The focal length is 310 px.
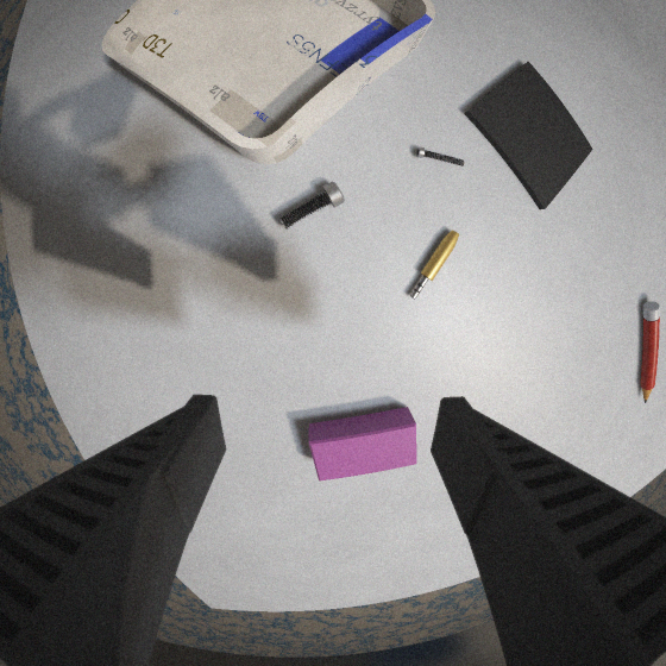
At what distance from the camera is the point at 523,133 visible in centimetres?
13.2

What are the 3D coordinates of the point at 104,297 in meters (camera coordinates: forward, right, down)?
(0.157, -0.144, -0.022)

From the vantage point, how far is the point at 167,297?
6.28 inches

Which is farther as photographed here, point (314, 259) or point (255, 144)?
point (314, 259)

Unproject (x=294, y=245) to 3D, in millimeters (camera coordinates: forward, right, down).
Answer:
(155, -20, -45)

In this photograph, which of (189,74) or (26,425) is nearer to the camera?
(189,74)

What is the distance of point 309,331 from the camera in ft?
0.56

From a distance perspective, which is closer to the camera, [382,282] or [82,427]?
[382,282]

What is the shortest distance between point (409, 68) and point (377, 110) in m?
0.04

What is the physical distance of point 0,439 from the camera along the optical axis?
118.0cm

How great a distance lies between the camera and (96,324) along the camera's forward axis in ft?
0.53

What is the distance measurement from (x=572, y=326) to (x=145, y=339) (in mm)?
289

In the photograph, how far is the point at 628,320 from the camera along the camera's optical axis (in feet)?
0.59

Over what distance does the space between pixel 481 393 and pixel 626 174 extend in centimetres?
21.8

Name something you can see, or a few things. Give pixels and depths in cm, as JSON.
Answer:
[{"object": "marker", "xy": [649, 346], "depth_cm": 17.5}, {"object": "plug", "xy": [437, 261], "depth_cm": 15.3}, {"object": "bolt", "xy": [318, 202], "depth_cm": 14.1}, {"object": "block", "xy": [363, 444], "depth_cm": 17.0}, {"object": "tray", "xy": [264, 61], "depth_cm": 11.9}, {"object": "tile", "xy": [532, 133], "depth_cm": 13.2}]

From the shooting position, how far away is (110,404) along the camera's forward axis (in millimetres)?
179

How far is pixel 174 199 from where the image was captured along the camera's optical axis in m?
0.14

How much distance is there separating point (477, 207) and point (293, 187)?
0.10 m
